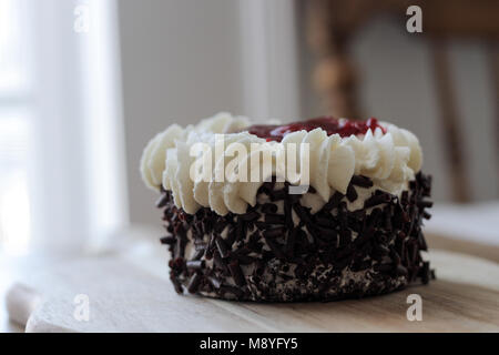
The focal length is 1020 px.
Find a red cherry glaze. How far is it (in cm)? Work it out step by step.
Pixel: (314, 124)
Endpoints: (247, 130), (383, 127)
Size in the image = √((383 − 247)² + (130 − 127)²) = 136 px
Real size ≈ 5.8 cm
Depth = focal length × real size ÷ size in the image = 1020 × 5.8 ÷ 136 = 43.5 cm
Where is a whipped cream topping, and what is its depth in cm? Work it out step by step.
Pixel: (321, 161)
Endpoints: (141, 165), (420, 156)
Size in the image = √((420 − 141)² + (165 − 156)²) = 279 px
Real size ≈ 11.0 cm
Depth = focal length × real size ÷ size in the image = 1020 × 11.0 ÷ 279 = 40.2 cm
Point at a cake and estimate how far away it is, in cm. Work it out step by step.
Pixel: (287, 217)
Endpoints: (159, 200), (429, 215)
Size in the image = √((429 − 159)² + (215 − 200)²) = 270 px
Real size ≈ 10.7 cm
Depth = focal length × real size ÷ size in the image = 1020 × 10.7 ÷ 270 = 40.4 cm
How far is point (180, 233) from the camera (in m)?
0.43
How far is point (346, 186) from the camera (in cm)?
39.1
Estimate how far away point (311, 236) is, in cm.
39.6
